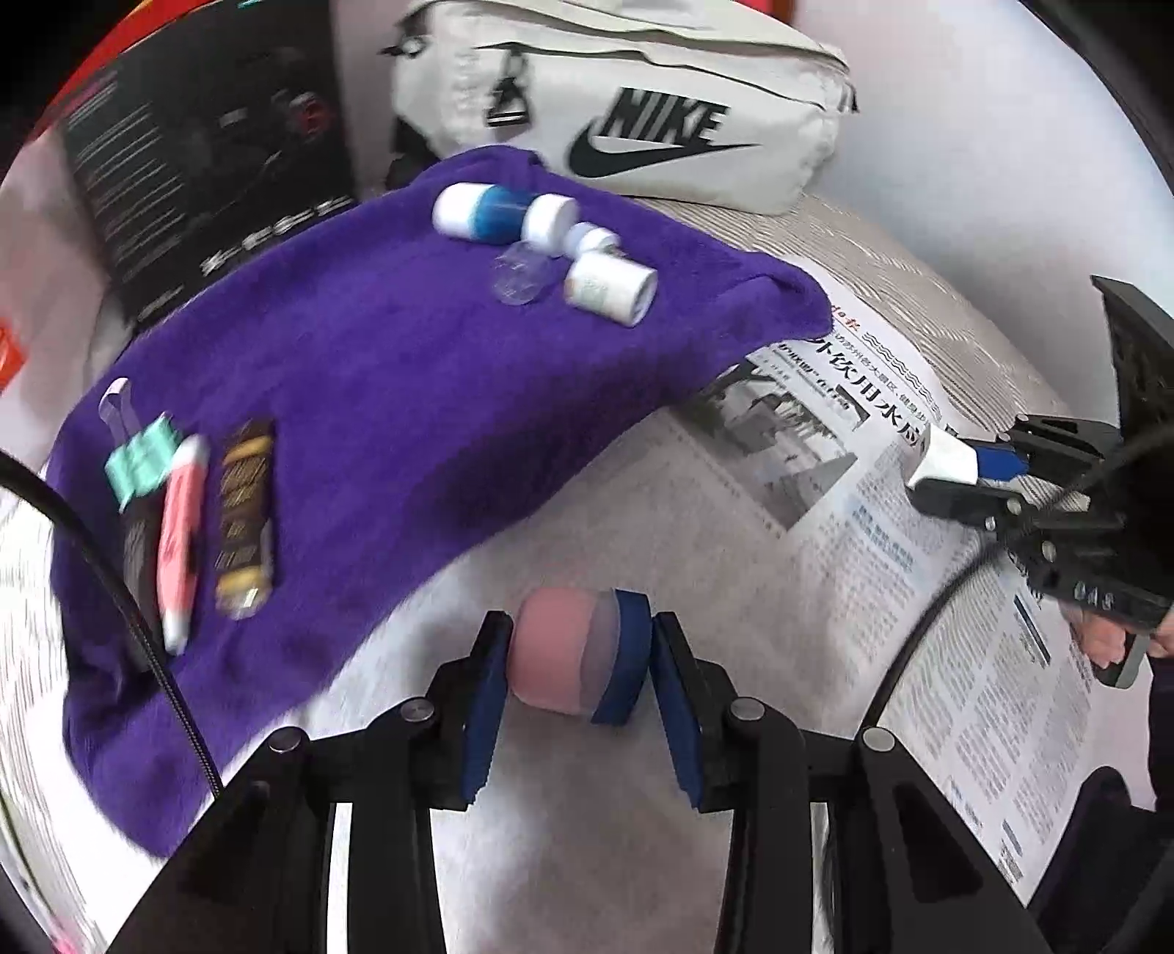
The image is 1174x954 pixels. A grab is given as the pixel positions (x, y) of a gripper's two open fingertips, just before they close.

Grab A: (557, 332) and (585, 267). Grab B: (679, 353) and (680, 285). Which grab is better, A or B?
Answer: A

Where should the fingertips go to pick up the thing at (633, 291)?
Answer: [[552, 294], [668, 317]]

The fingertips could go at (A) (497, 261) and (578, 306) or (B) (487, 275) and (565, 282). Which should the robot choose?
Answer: B

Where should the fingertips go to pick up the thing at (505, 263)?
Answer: [[496, 302], [553, 274]]

